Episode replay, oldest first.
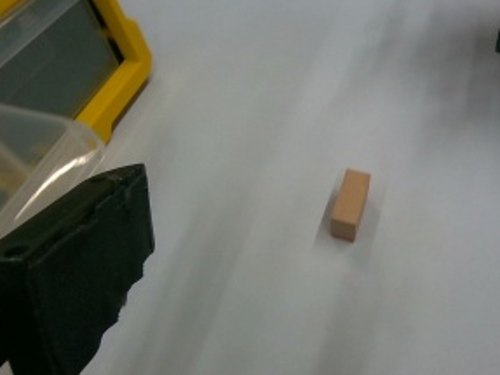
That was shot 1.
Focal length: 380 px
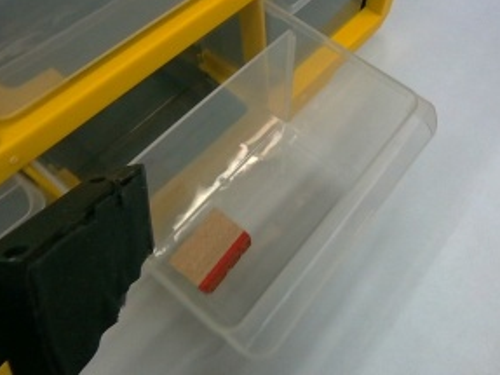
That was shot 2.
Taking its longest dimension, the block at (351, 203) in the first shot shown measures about 4 centimetres.
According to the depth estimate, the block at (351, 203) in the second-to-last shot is 22 centimetres from the camera.
